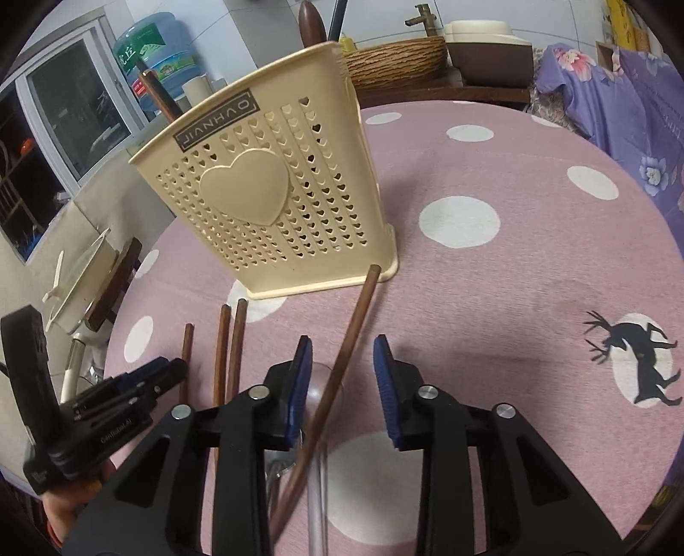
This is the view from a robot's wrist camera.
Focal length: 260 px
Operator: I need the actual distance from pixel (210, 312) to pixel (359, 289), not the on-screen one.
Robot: 14.9 cm
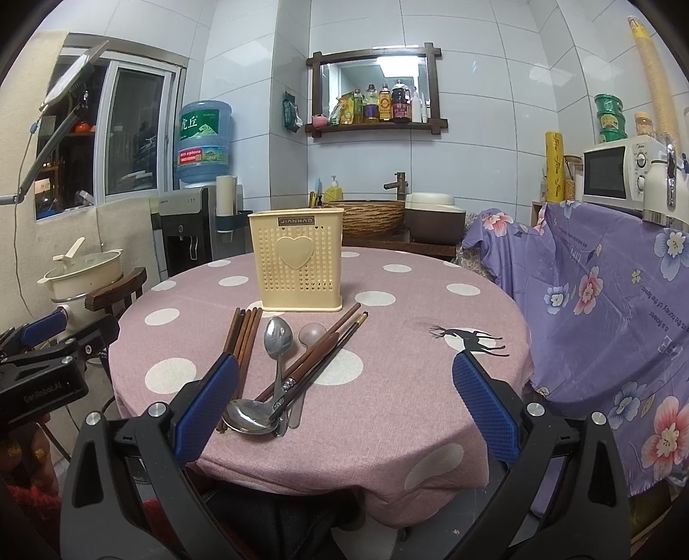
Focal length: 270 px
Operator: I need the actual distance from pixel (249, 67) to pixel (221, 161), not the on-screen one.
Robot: 53.9 cm
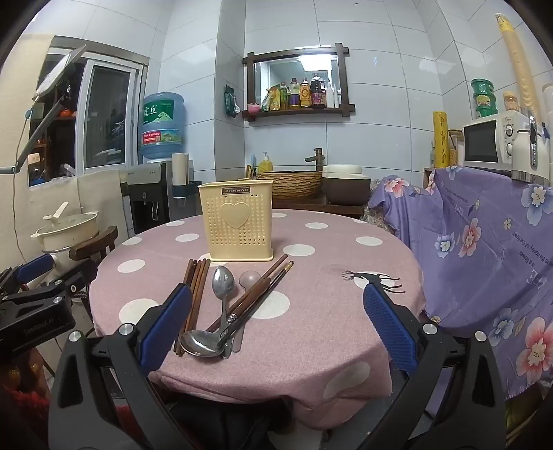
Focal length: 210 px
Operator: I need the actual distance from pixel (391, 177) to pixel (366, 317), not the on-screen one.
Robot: 90.7 cm
